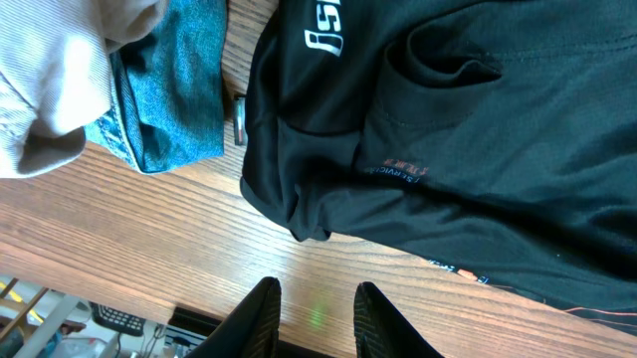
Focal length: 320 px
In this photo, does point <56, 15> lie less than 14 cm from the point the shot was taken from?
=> Yes.
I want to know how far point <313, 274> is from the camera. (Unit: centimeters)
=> Its depth is about 25.7 cm.
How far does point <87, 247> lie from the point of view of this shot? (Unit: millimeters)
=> Close to 282 mm.
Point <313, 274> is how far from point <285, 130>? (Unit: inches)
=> I get 5.5 in.
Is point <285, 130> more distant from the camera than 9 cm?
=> Yes.
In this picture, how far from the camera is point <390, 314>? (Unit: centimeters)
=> The camera is 7.0 cm from point <390, 314>.
